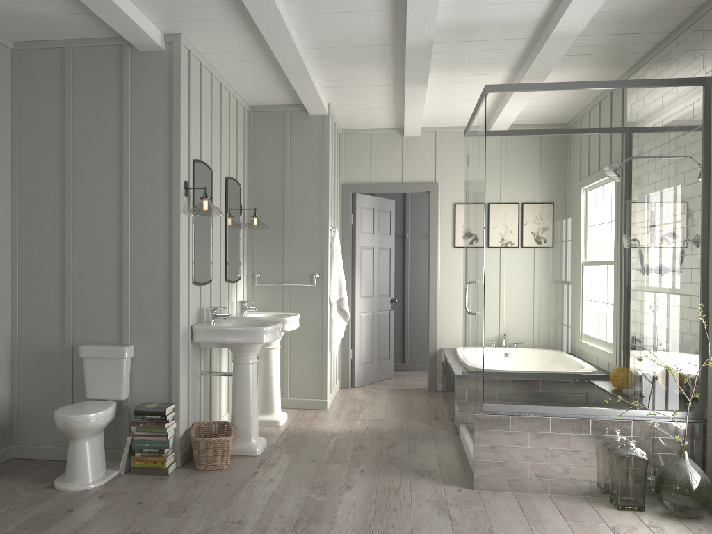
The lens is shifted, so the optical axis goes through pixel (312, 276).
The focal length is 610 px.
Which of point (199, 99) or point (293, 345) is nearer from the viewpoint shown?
point (199, 99)

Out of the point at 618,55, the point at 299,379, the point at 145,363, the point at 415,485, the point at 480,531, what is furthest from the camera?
the point at 299,379

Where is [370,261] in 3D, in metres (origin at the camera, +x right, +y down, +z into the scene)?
(0.65, -0.17, 6.86)

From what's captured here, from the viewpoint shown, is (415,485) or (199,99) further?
(199,99)

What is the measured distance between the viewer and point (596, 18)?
12.0 feet

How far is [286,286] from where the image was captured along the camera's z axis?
5639mm

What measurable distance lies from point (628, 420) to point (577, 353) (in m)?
0.45

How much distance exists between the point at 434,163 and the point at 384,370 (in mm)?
2415

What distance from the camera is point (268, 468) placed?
13.0 ft

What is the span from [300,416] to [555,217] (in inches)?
111

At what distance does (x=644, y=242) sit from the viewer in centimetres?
347

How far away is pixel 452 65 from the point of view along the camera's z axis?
451 centimetres

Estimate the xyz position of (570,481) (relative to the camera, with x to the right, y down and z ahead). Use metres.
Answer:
(1.47, 1.17, 3.50)

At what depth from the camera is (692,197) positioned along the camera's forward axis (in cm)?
343

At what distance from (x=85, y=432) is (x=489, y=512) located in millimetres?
2309

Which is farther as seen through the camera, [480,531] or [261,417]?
[261,417]

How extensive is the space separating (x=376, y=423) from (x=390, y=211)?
290 cm

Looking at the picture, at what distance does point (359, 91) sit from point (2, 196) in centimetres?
288

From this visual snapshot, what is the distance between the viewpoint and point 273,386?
5.06m

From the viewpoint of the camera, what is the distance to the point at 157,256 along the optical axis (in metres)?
3.97

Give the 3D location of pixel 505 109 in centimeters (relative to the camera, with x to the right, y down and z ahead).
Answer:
(112, -97, 357)

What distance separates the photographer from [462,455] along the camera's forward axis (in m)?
4.26

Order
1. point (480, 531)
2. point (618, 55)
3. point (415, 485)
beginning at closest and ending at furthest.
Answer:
point (480, 531), point (415, 485), point (618, 55)
